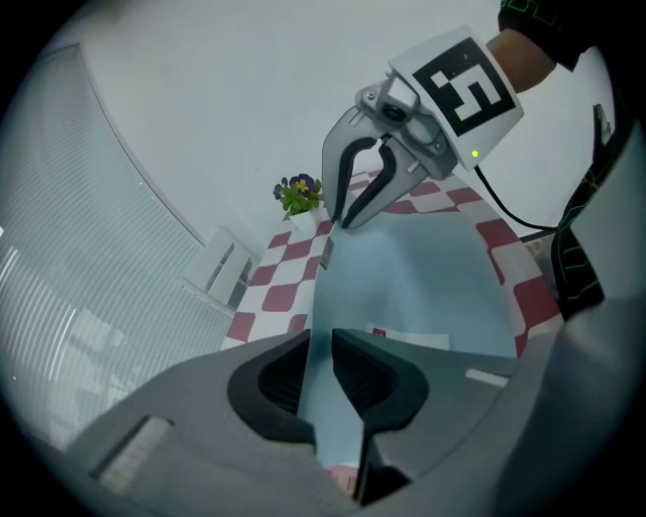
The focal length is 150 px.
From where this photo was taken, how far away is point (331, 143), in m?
It's 0.120 metres away.

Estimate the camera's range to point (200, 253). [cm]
I'd say 58.6 centimetres.

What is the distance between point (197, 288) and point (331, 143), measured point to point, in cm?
They're about 71.6 centimetres apart.

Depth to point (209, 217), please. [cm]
67.8 centimetres or so.

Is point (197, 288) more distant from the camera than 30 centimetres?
yes

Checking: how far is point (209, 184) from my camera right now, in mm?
Point (209, 184) sits about 639 millimetres away.

